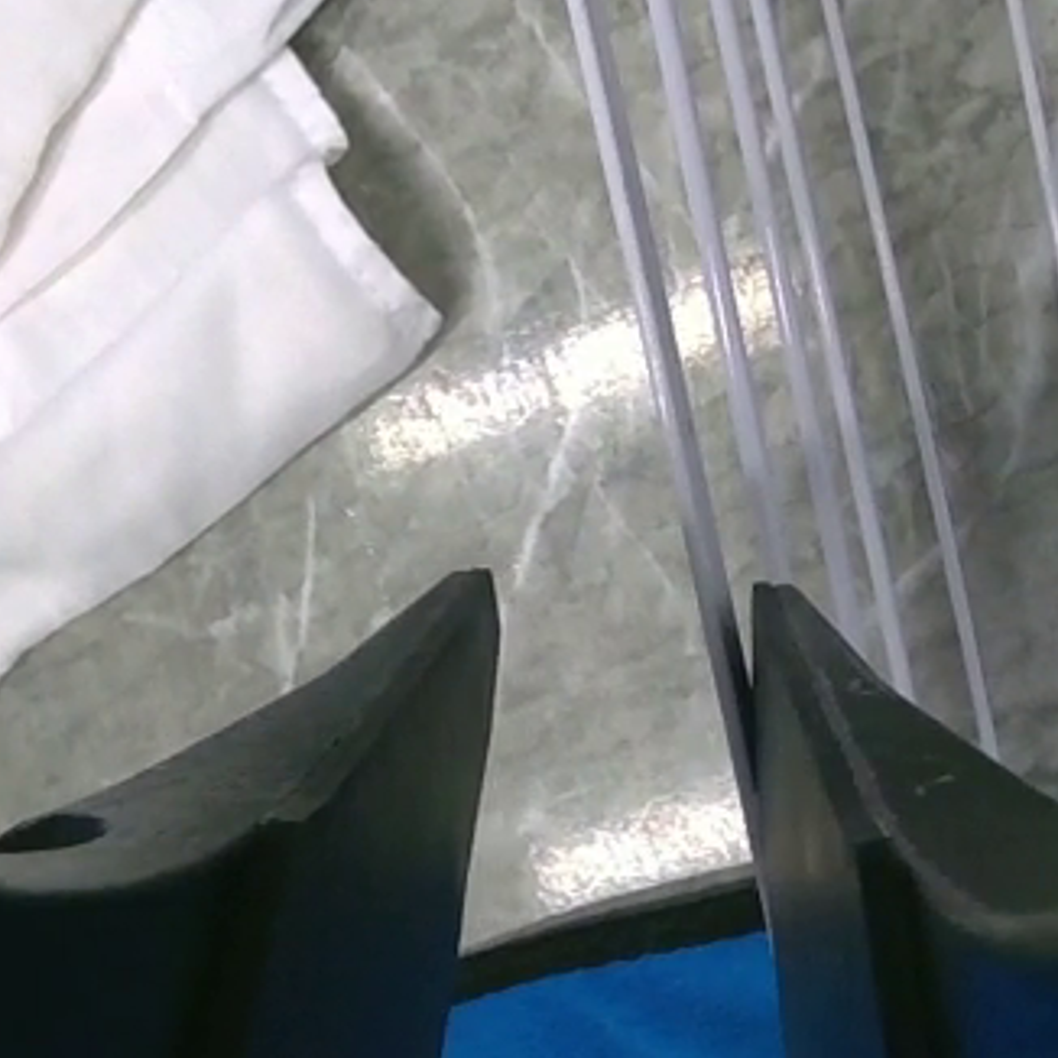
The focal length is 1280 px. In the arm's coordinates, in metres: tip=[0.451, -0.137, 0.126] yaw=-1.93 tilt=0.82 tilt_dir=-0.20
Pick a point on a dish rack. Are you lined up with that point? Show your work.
Dish rack: at (809, 488)
Where the gripper would land if lowered straight down: (734, 504)
Error right in the picture ≈ 0.015 m
Error up in the picture ≈ 0.003 m
Picture right, in the arm's axes = (cos(yaw), sin(yaw)) = (cos(-1.93), sin(-1.93)) = (-0.352, -0.936)
Picture up, in the arm's axes = (-sin(yaw), cos(yaw)) = (0.936, -0.352)
Move = error right × picture right + error up × picture up = 0.015 × (-0.352, -0.936) + 0.003 × (0.936, -0.352) = (-0.002, -0.015) m
New position = tip + move = (0.451, -0.137) + (-0.002, -0.015) = (0.449, -0.152) m
Length of the move = √((-0.002)² + (-0.015)²) = 0.015 m
Lined up (within 0.02 m)? 0.015 < 0.02, so yes
